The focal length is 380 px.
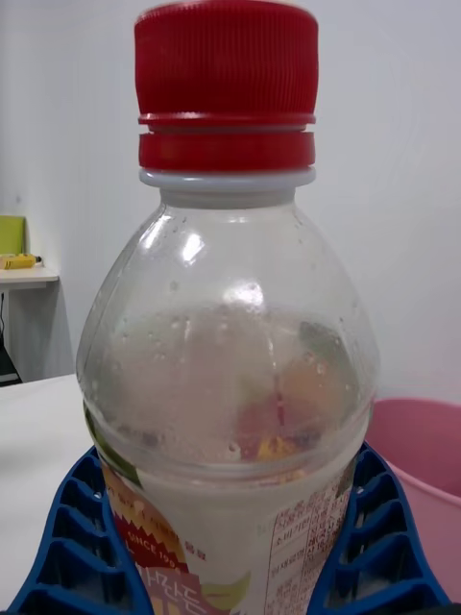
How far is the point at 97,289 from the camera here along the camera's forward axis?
4.063ft

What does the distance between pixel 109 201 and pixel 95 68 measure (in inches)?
15.11

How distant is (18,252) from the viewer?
205.3cm

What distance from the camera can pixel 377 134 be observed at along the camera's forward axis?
0.437 meters

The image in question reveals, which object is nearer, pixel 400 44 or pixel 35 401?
pixel 400 44

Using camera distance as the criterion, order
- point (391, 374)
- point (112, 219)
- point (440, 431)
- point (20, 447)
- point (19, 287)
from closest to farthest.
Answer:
point (440, 431), point (391, 374), point (20, 447), point (112, 219), point (19, 287)

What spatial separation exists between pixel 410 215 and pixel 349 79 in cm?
19.1

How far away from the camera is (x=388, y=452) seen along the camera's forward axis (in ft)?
1.234

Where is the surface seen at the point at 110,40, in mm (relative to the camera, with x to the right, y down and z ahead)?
(-302, -705, 975)

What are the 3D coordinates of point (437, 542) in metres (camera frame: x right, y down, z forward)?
(0.147, 0.162, 0.260)

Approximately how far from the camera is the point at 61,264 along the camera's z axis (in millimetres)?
1548

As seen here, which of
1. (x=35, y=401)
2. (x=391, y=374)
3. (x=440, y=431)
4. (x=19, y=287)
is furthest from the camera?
(x=19, y=287)

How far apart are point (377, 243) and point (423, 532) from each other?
0.305 meters

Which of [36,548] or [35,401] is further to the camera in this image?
[35,401]

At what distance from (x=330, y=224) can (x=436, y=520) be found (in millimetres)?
355

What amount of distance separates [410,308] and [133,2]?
93.4cm

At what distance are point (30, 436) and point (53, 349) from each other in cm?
127.3

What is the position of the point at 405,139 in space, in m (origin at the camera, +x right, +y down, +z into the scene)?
(0.198, -0.188, 0.413)

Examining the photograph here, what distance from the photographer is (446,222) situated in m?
0.389

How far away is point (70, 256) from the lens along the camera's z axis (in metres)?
1.439

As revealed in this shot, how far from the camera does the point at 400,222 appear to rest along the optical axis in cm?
42.7

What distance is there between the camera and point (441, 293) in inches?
15.71
